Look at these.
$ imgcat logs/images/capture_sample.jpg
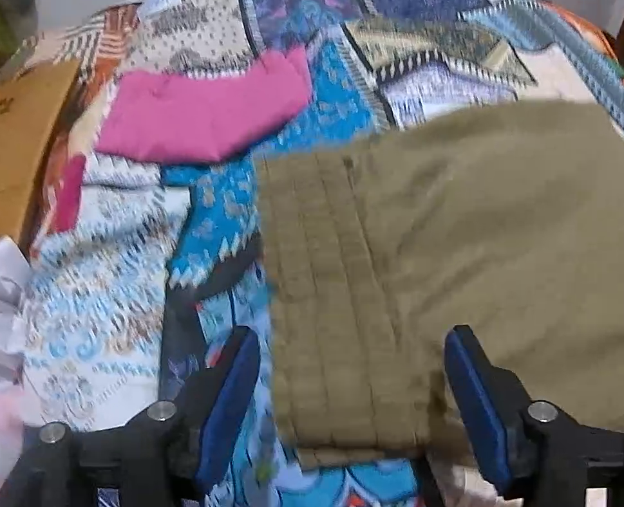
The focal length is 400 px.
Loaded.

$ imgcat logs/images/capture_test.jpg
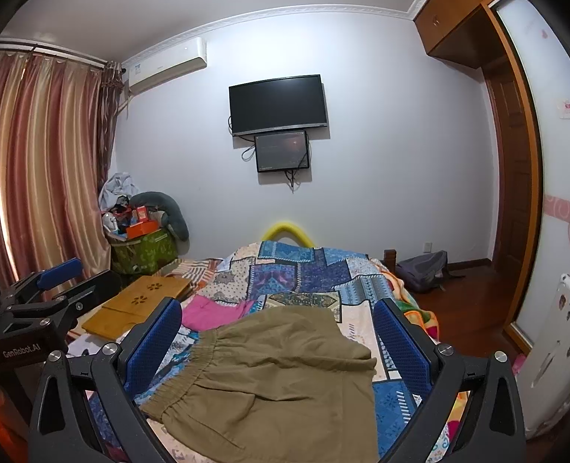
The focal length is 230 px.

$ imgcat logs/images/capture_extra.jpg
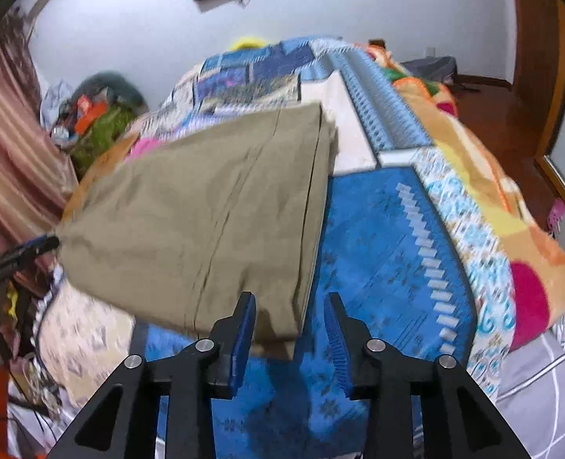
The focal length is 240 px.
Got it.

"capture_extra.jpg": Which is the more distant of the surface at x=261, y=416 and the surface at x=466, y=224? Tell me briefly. The farther one is the surface at x=466, y=224.
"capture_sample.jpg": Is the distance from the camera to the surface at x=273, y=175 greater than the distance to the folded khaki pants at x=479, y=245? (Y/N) Y
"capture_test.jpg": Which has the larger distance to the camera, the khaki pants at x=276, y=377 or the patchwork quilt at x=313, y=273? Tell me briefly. The patchwork quilt is deeper.
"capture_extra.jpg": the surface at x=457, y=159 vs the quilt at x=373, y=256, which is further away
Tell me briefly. the surface at x=457, y=159
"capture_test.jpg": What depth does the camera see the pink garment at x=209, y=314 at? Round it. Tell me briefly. Approximately 28 in.
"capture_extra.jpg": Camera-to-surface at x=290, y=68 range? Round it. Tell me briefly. Close to 21 in.
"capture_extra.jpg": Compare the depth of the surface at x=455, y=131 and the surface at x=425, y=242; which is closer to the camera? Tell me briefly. The surface at x=425, y=242, it seems.
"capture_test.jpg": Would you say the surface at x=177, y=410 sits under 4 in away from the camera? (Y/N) N
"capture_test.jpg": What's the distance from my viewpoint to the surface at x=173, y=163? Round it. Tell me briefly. I'd estimate 70 in.
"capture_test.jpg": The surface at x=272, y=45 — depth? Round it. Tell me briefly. Approximately 57 in.
